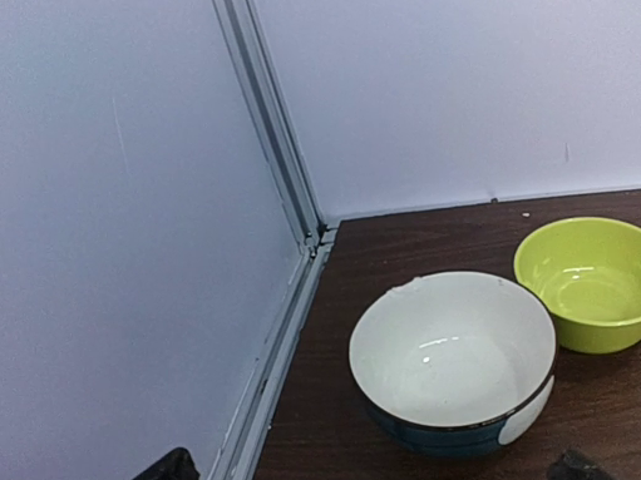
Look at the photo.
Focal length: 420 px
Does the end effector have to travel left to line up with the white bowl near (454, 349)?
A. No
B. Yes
A
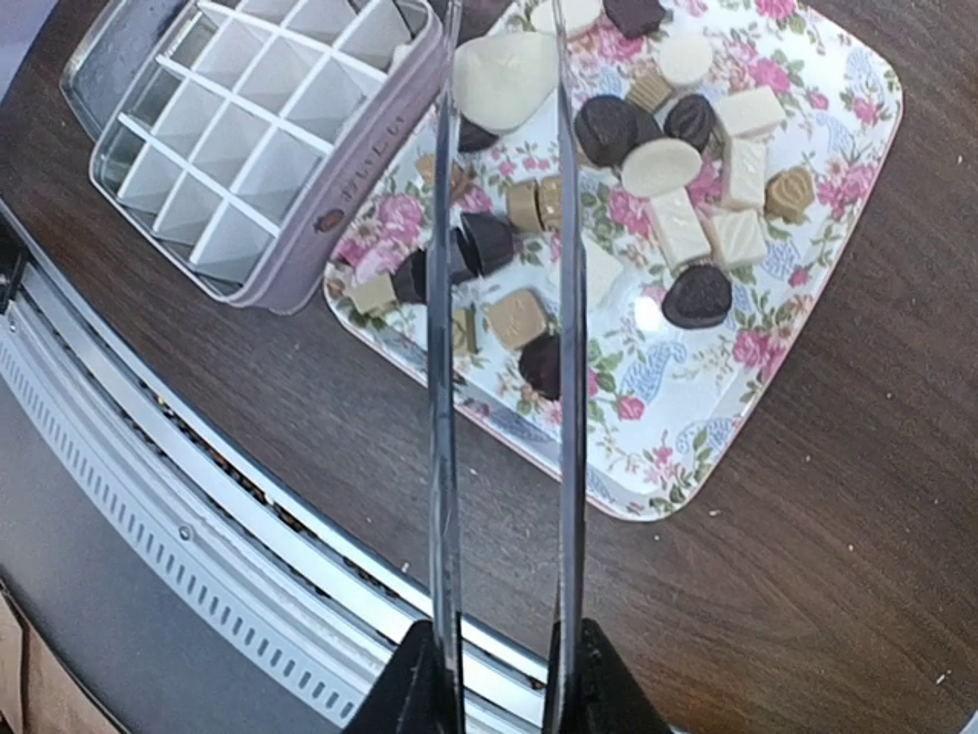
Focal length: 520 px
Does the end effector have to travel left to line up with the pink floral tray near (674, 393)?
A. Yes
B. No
B
